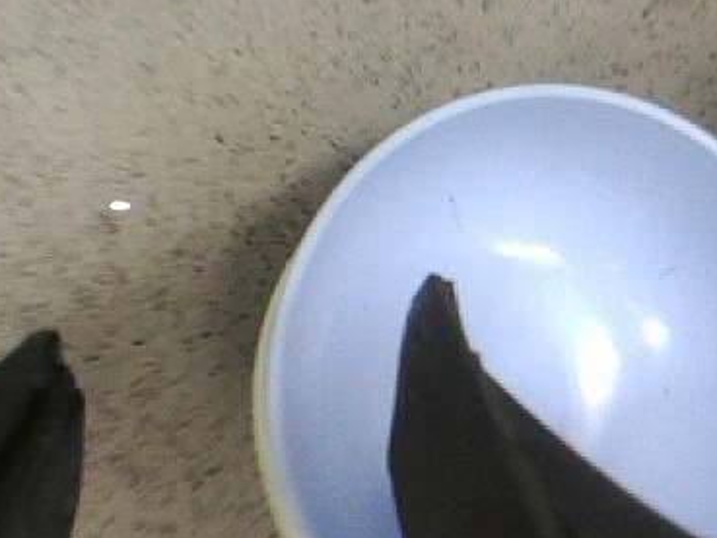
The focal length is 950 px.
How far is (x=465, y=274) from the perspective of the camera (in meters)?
0.258

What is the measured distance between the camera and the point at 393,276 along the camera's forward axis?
0.242 metres

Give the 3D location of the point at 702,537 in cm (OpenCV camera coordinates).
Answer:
(8.2, 6.4, 25.0)

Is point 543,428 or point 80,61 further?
point 80,61

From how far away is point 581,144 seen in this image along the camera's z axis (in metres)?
0.229

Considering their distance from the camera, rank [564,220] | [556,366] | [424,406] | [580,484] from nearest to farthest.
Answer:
[580,484] → [424,406] → [564,220] → [556,366]

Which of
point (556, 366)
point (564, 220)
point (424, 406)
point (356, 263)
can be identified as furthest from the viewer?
point (556, 366)

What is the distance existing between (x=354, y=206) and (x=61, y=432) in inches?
4.75

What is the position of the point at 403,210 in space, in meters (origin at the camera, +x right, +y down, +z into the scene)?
(0.011, -0.014, 0.231)

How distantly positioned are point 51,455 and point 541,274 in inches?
7.49

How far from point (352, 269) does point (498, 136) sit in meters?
0.046

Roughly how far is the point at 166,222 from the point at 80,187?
2.7 cm

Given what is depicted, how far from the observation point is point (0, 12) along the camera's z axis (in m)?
0.279

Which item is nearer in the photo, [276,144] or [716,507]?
[716,507]

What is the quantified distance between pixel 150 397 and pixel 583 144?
0.130m

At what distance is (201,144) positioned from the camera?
0.279 metres

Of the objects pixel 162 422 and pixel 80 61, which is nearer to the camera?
pixel 162 422

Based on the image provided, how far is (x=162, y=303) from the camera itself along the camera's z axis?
0.266 m

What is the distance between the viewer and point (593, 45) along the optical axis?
0.307 meters

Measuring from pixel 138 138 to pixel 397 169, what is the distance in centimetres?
9.6

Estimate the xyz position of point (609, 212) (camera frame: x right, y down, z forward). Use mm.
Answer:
(61, -14, 245)

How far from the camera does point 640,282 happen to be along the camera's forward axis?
0.849 ft

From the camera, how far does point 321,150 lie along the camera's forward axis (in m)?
0.284
